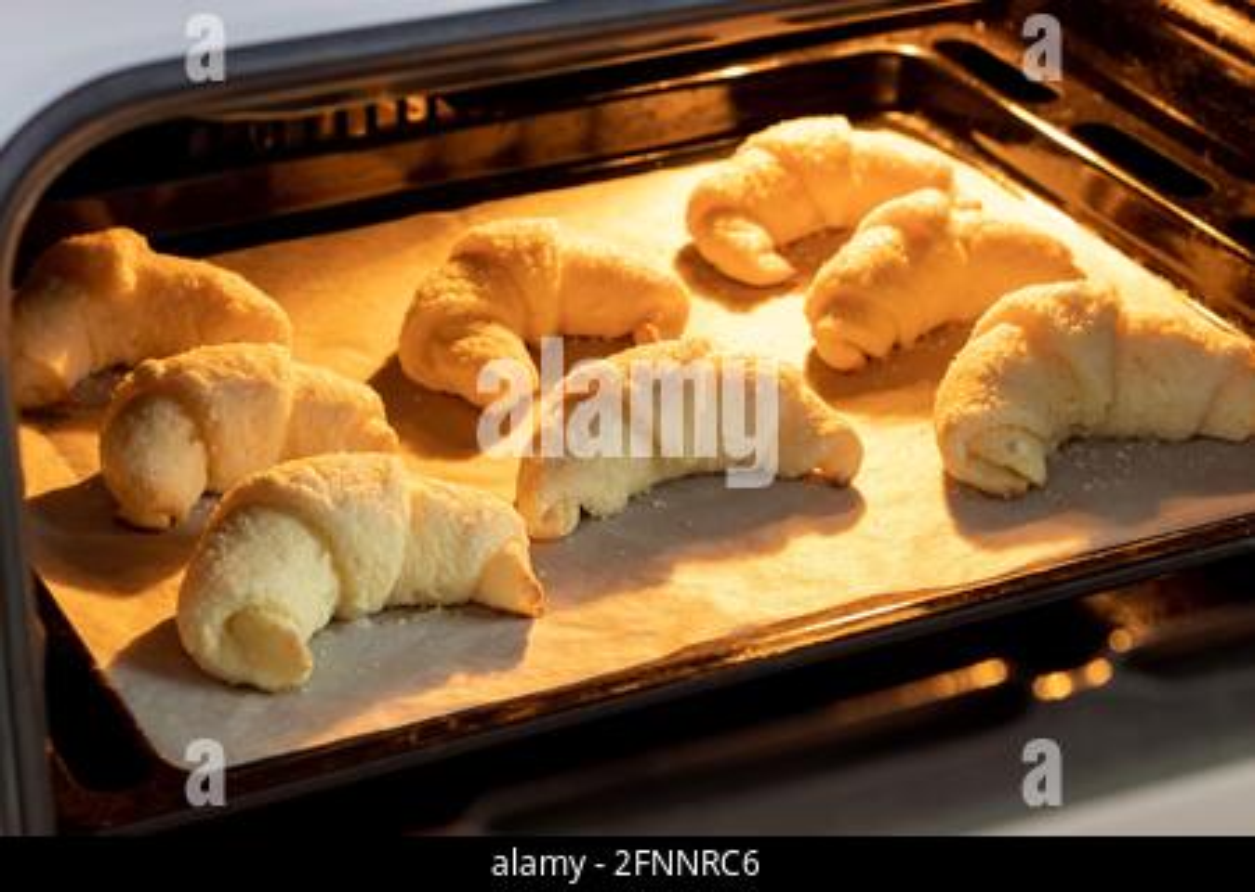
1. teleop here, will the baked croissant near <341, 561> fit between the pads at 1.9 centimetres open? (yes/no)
No
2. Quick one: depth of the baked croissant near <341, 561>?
Depth: 99 centimetres.
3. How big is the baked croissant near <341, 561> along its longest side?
Estimated 10 centimetres.
